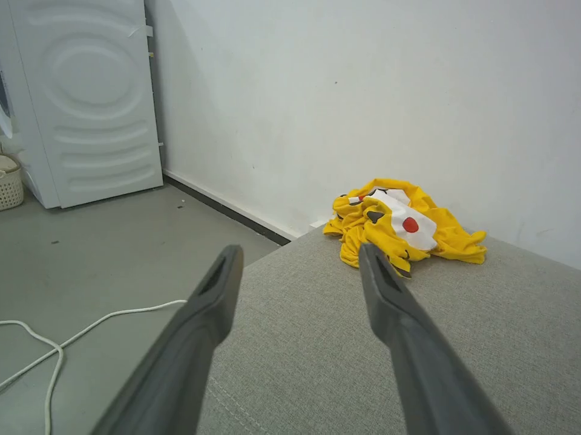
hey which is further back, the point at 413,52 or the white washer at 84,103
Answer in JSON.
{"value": "white washer at 84,103"}

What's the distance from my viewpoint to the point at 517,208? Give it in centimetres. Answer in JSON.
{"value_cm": 58.4}

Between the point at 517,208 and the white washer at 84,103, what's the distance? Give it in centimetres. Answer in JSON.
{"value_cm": 141.5}

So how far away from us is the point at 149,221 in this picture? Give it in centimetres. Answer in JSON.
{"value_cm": 124.8}

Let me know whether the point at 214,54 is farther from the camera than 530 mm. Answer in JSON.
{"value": true}

